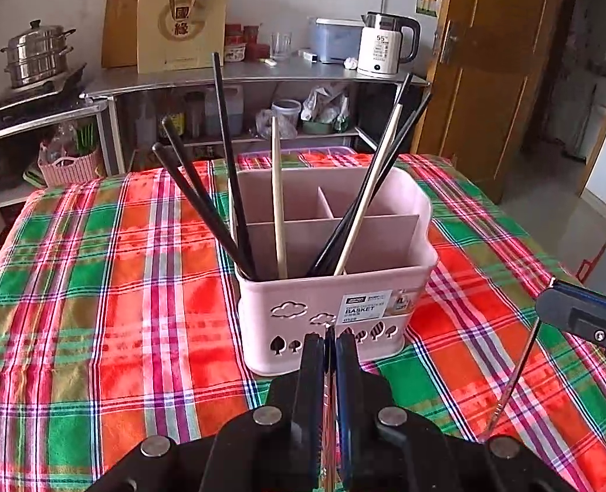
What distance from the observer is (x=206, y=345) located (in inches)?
12.16

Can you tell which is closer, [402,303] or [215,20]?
[402,303]

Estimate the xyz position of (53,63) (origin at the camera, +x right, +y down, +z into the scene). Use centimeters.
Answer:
(-87.7, -62.4, 90.3)

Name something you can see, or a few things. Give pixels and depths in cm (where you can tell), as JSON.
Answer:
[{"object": "thin metal chopstick", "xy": [329, 486]}, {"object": "plaid tablecloth", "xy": [102, 310], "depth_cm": 32.8}]

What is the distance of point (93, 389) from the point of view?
257 millimetres

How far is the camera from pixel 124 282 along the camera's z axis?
35.9 centimetres

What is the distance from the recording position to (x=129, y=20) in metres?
1.095

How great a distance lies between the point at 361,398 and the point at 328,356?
0.028 metres

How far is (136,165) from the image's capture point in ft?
4.499

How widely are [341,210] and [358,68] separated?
1.082m

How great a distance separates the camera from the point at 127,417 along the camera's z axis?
244 millimetres

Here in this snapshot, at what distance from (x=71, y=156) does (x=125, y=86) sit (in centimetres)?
29.6

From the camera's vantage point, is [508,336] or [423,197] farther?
[508,336]

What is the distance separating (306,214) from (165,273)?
0.581ft

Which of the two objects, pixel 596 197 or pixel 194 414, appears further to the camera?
pixel 596 197

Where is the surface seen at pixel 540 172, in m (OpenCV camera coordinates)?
(2.003, -0.639, 2.548)

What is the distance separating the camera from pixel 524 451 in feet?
0.190

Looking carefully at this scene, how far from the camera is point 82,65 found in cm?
107.2
